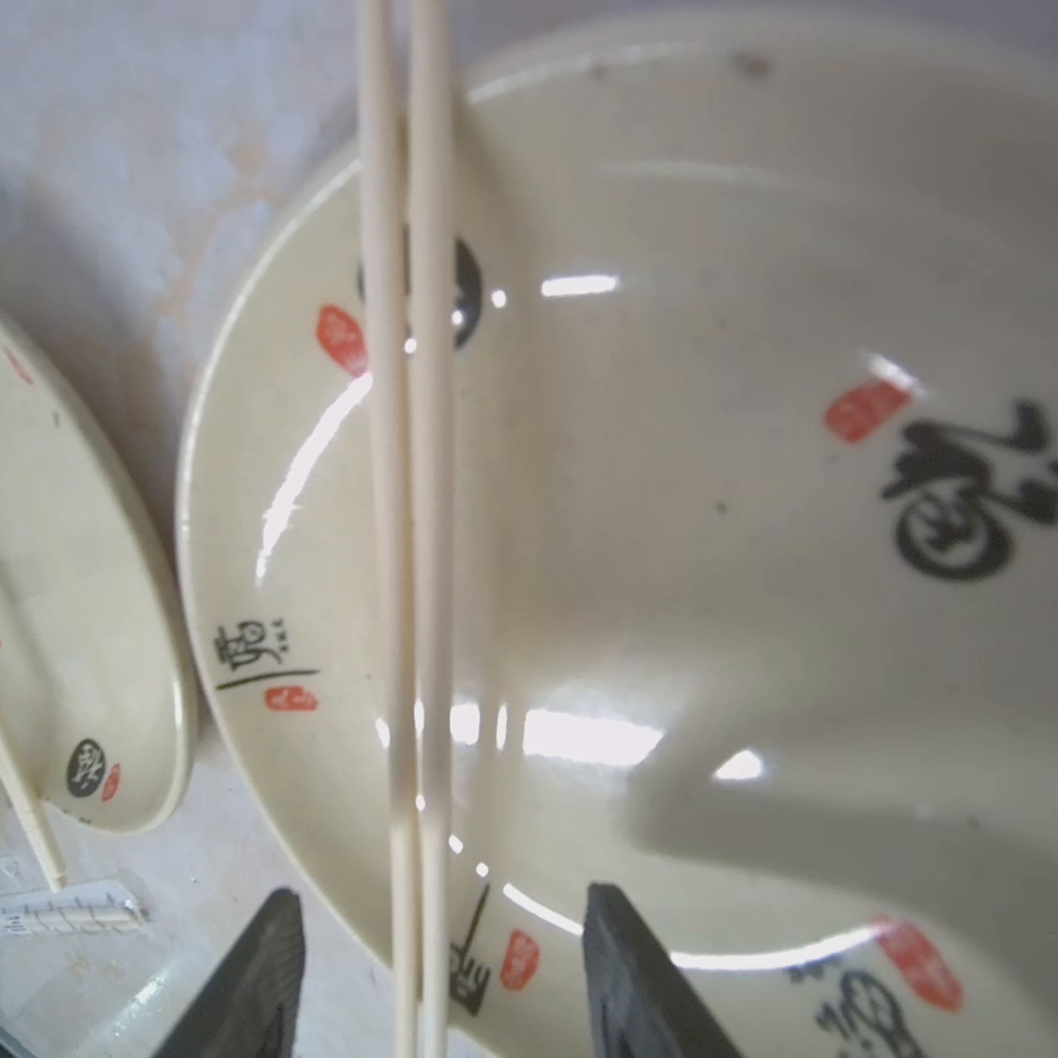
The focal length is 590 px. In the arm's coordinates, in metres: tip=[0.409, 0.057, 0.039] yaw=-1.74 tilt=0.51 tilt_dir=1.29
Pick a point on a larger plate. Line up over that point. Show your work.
Larger plate: pixel (884, 321)
Where the gripper would land: (511, 802)
Gap right in the image ≈ 0.039 m
Gap up in the image ≈ 0.082 m
Image right, in the arm's axes = (cos(yaw), sin(yaw)) = (cos(-1.74), sin(-1.74)) = (-0.168, -0.986)
Image up, in the arm's axes = (-sin(yaw), cos(yaw)) = (0.986, -0.168)
Move = gap right × image right + gap up × image up = 0.039 × (-0.168, -0.986) + 0.082 × (0.986, -0.168) = (0.074, -0.052) m
Goal = tip + move = (0.409, 0.057) + (0.074, -0.052) = (0.483, 0.005) m
Length of the move = √(0.074² + (-0.052)²) = 0.090 m
Lined up before moving (within 0.02 m)? 0.090 ≥ 0.02, so no
